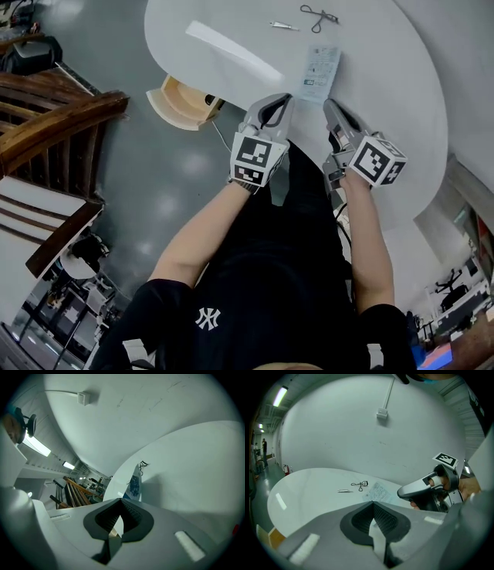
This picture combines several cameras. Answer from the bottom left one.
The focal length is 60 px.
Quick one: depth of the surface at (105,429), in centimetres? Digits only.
43
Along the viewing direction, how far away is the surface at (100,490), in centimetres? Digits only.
372
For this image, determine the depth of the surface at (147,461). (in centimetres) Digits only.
30
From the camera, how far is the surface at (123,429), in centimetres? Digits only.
38
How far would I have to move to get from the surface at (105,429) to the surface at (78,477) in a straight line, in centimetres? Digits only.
467
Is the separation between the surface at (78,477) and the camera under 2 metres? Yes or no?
no
